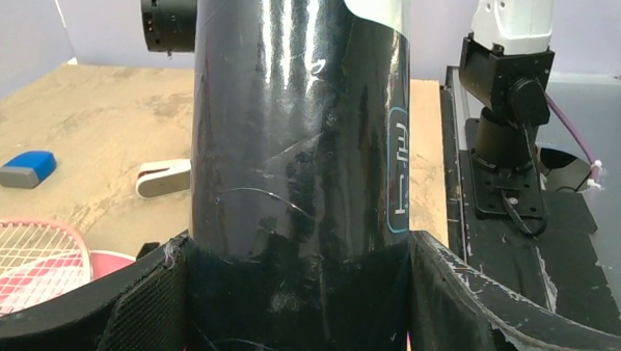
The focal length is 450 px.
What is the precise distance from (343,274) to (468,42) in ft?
1.31

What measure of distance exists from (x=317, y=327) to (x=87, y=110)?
69.1 centimetres

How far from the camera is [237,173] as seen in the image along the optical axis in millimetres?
107

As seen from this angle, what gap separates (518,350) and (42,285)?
0.41m

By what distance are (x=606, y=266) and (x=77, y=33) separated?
94.8 centimetres

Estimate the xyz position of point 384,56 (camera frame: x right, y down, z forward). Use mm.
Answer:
(19, -31, 114)

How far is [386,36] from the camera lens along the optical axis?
0.12 metres

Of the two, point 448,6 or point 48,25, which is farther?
point 48,25

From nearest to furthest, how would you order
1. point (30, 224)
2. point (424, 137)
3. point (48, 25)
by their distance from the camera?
point (30, 224)
point (424, 137)
point (48, 25)

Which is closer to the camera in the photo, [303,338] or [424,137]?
[303,338]

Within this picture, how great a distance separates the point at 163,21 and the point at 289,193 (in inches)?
10.42

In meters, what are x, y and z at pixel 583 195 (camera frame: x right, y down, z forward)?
(0.286, 0.021, 0.450)

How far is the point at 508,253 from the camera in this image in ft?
1.30

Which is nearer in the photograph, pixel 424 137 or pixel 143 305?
pixel 143 305

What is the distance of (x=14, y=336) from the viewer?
0.07 metres

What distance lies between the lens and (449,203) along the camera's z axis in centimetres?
46.8

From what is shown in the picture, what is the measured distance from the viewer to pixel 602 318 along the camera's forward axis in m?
0.33

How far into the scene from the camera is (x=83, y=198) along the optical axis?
0.51m

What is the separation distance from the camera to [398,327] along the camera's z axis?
4.50 inches

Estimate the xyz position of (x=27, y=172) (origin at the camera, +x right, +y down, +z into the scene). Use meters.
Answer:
(-0.320, -0.003, 0.519)

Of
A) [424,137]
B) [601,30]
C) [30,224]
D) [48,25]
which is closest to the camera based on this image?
[30,224]

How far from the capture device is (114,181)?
1.739ft
